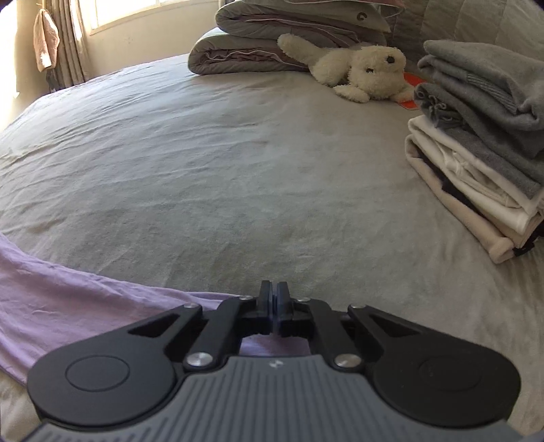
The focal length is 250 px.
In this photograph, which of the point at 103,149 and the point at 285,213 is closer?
the point at 285,213

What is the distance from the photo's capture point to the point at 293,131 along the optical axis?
0.338 metres

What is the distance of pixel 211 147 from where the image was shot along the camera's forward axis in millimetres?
312

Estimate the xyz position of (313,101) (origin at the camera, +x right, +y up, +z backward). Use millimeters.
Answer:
(71, 224, -413)

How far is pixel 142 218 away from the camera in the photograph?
0.217 metres

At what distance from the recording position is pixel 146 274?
17.3 cm

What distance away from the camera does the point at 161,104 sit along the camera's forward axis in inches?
18.26

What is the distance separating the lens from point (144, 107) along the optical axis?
0.466 m

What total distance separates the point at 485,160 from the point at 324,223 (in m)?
0.173

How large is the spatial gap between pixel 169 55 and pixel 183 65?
1.585 m

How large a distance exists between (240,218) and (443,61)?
28.4cm

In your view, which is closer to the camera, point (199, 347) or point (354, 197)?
point (199, 347)

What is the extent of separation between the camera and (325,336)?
6.7cm

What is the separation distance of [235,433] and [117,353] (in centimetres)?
3.8

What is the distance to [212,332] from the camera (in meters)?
0.071

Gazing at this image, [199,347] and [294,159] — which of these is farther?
[294,159]

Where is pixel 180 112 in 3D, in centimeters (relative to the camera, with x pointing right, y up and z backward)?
(-17.4, 20.9, -41.2)

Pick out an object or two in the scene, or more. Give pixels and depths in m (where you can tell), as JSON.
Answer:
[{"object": "bright window", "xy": [142, 13]}, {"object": "plush dog", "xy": [353, 71], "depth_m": 0.435}, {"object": "folded clothes", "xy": [476, 153], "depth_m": 0.179}, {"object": "curtain", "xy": [71, 44]}, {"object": "lilac garment", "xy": [68, 295], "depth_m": 0.146}]
